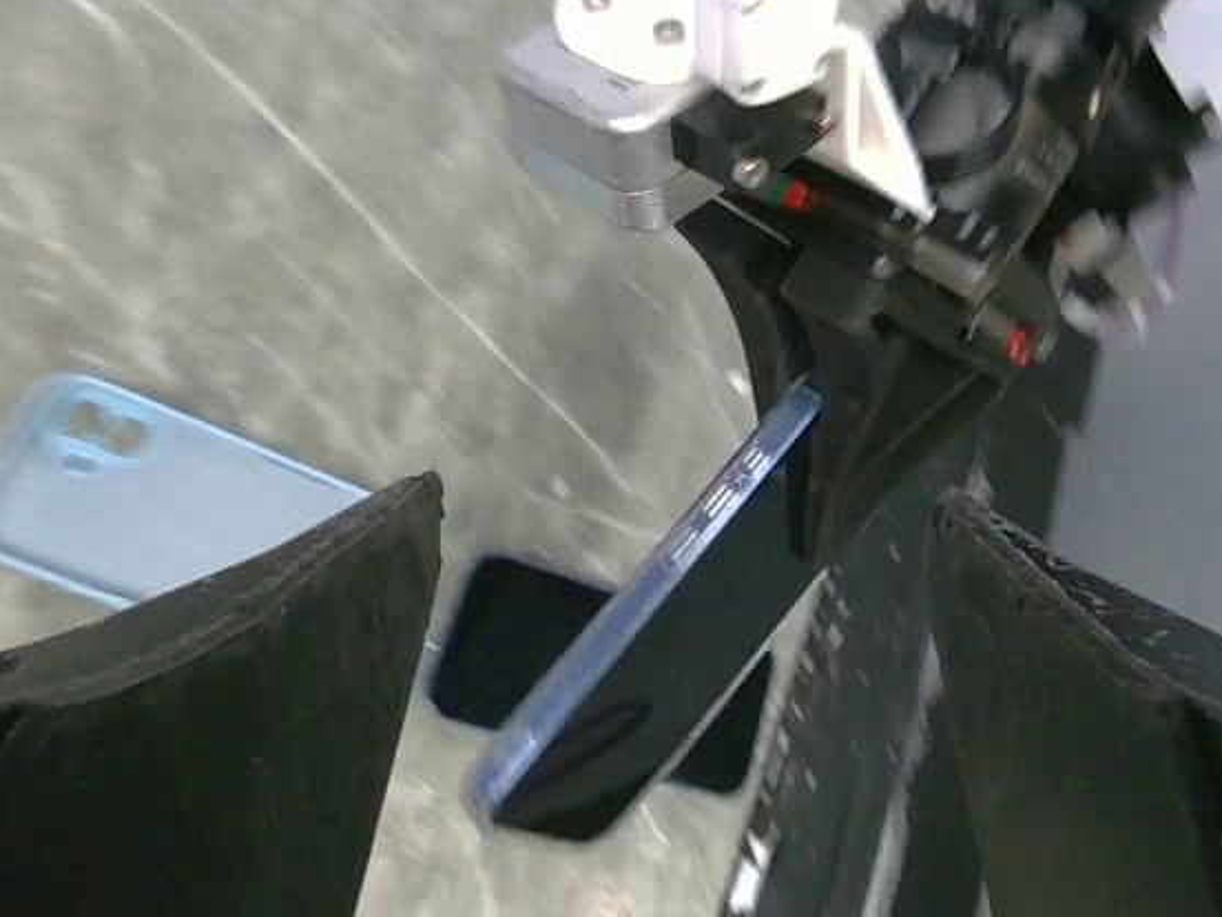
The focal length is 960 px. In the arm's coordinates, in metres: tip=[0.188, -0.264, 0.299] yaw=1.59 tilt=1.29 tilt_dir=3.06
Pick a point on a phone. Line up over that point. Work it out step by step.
Phone: pixel (120, 501)
Spot straight below the gripper: (485, 673)
Offset right in the image ≈ -0.148 m
Offset up in the image ≈ 0.058 m
Image right, in the arm's axes = (cos(yaw), sin(yaw)) = (cos(1.59), sin(1.59)) = (-0.019, 1.000)
Image up, in the arm's axes = (-sin(yaw), cos(yaw)) = (-1.000, -0.019)
Move = offset right × image right + offset up × image up = -0.148 × (-0.019, 1.000) + 0.058 × (-1.000, -0.019) = (-0.055, -0.149) m
Target = tip + move = (0.188, -0.264) + (-0.055, -0.149) = (0.133, -0.413) m
Length of the move = √((-0.055)² + (-0.149)²) = 0.159 m
Lined up already (within 0.02 m)? 0.159 ≥ 0.02, so no
